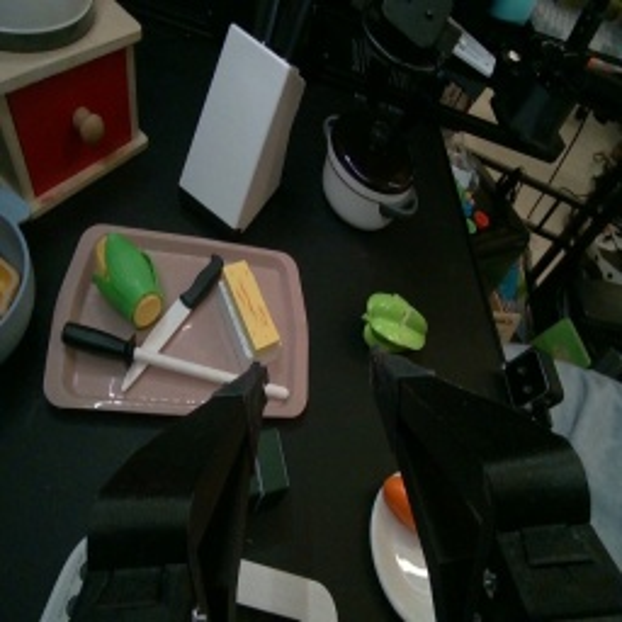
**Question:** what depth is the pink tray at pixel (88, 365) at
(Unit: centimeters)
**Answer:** approx. 33.4cm

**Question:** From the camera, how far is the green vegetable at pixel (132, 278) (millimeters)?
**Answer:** approx. 342mm

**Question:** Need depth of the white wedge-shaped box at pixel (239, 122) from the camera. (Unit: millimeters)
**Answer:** approx. 405mm

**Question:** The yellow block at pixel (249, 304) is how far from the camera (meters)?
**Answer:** approx. 0.376m

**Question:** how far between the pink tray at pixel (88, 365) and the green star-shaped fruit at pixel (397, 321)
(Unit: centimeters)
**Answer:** approx. 30.2cm

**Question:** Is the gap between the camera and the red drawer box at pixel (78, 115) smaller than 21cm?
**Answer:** nope

